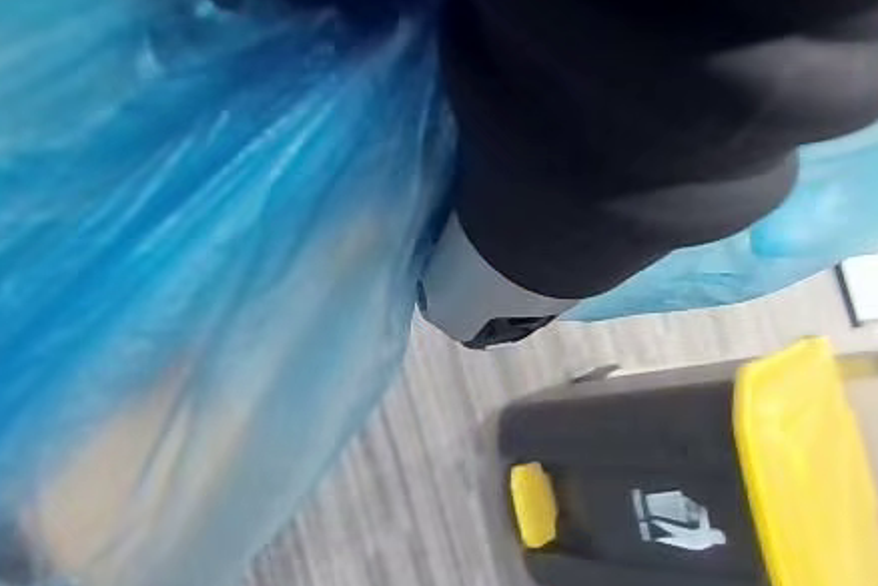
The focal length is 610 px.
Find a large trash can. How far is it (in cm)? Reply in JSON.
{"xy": [700, 498], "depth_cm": 73.4}
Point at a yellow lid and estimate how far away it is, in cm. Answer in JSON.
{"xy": [808, 478], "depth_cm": 71.3}
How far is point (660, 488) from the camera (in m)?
0.777
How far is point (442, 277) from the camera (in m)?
0.123
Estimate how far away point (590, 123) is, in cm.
7.4
